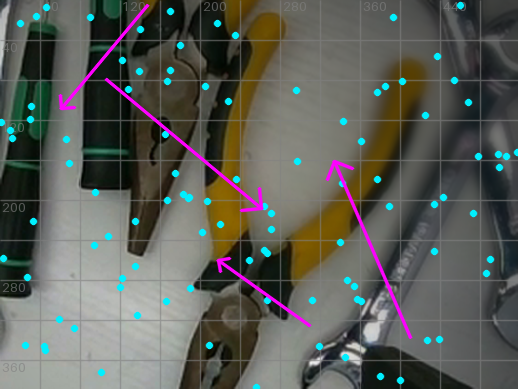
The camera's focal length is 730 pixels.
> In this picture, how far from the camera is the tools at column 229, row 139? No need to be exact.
The tools at column 229, row 139 appears at a camera distance of 249 mm.
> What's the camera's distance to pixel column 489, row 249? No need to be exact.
From the viewpoint of this photo, pixel column 489, row 249 is 267 mm away.
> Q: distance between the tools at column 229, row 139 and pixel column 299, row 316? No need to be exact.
The distance from the tools at column 229, row 139 to pixel column 299, row 316 is 70 mm.
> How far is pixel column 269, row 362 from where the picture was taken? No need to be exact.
The range from the camera to pixel column 269, row 362 is 269 mm.
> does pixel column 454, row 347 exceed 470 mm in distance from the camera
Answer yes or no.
No
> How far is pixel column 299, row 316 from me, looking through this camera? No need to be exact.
Pixel column 299, row 316 lies at roughly 268 mm from the camera.
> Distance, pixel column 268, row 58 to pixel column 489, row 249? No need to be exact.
The direct distance between pixel column 268, row 58 and pixel column 489, row 249 works out to 102 mm.
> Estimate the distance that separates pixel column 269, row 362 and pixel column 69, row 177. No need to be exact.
Taking depth into account, pixel column 269, row 362 and pixel column 69, row 177 are 101 mm apart.
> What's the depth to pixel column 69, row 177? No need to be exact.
Pixel column 69, row 177 appears at a camera distance of 262 mm.
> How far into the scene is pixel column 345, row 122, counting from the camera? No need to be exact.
The camera sees pixel column 345, row 122 at a depth of 262 mm.
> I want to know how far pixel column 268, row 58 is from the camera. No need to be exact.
In camera coordinates, pixel column 268, row 58 has a depth of 250 mm.
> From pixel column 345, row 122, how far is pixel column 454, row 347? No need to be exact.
Pixel column 345, row 122 and pixel column 454, row 347 sit about 90 mm from each other.
